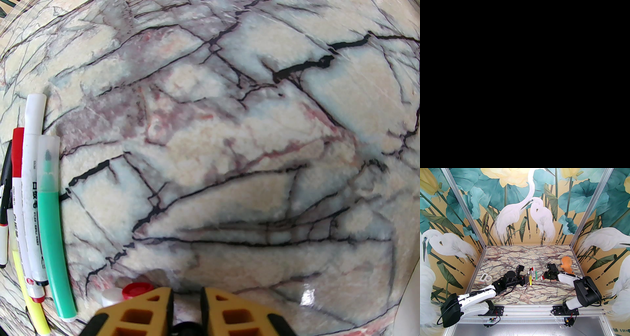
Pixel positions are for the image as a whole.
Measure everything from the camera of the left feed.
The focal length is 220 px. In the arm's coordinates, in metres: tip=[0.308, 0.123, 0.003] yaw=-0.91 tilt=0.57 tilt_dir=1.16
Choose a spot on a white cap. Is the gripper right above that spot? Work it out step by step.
White cap: at (111, 295)
Spot straight below the gripper: (197, 275)
Error right in the picture ≈ -0.044 m
Error up in the picture ≈ -0.018 m
Picture right, in the arm's axes = (cos(yaw), sin(yaw)) = (cos(-0.91), sin(-0.91)) = (0.614, -0.790)
Picture up, in the arm's axes = (-sin(yaw), cos(yaw)) = (0.790, 0.614)
Move = error right · picture right + error up · picture up = -0.044 · (0.614, -0.790) + (-0.018) · (0.790, 0.614) = (-0.041, 0.024) m
New position = tip + move = (0.308, 0.123) + (-0.041, 0.024) = (0.267, 0.147) m
Distance to move = √((-0.041)² + 0.024²) = 0.048 m
Lined up (within 0.02 m)? 0.048 ≥ 0.02, so no
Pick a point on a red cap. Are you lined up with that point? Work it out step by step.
Red cap: at (137, 288)
Spot straight below the gripper: (197, 275)
Error right in the picture ≈ -0.028 m
Error up in the picture ≈ -0.010 m
Picture right, in the arm's axes = (cos(yaw), sin(yaw)) = (cos(-0.91), sin(-0.91)) = (0.614, -0.790)
Picture up, in the arm's axes = (-sin(yaw), cos(yaw)) = (0.790, 0.614)
Move = error right · picture right + error up · picture up = -0.028 · (0.614, -0.790) + (-0.010) · (0.790, 0.614) = (-0.025, 0.016) m
New position = tip + move = (0.308, 0.123) + (-0.025, 0.016) = (0.283, 0.139) m
Distance to move = √((-0.025)² + 0.016²) = 0.030 m
Lined up (within 0.02 m)? 0.030 ≥ 0.02, so no
